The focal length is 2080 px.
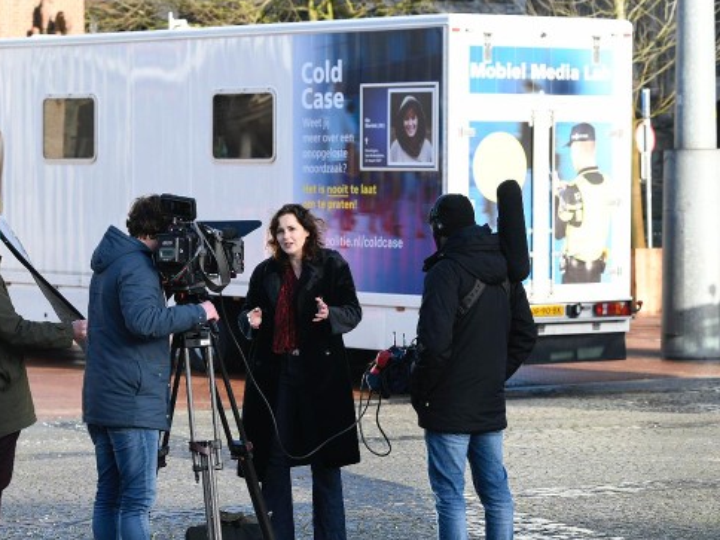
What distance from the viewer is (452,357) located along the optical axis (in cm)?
849

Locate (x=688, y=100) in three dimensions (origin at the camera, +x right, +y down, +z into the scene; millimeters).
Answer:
(3227, -1669, 20627)

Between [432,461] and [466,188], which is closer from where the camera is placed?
[432,461]

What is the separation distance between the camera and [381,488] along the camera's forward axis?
469 inches

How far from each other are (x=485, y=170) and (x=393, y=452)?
4.01 meters

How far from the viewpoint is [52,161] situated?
2047cm

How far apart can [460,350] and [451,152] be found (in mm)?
8409

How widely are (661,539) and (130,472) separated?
315 cm

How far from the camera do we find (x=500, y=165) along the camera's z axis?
17.1 m

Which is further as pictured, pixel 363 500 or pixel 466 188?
pixel 466 188

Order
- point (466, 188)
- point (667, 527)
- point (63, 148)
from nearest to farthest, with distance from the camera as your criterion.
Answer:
point (667, 527) → point (466, 188) → point (63, 148)

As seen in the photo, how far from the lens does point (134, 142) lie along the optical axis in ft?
64.3

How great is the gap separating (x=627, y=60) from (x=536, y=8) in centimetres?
2615

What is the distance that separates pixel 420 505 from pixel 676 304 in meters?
9.68

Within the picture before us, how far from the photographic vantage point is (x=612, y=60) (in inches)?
704

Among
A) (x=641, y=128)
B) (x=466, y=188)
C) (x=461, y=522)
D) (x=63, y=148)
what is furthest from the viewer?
(x=641, y=128)

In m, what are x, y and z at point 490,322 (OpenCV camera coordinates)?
(0.53, 0.21, 8.56)

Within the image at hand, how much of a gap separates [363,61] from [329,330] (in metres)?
8.53

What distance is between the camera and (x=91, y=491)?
11.8 meters

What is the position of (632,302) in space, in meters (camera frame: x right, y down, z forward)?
(2.37, 0.28, 18.18)

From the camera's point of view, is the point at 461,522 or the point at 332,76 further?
the point at 332,76

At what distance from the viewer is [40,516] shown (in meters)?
10.9

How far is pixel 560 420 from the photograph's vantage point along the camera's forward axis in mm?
15658
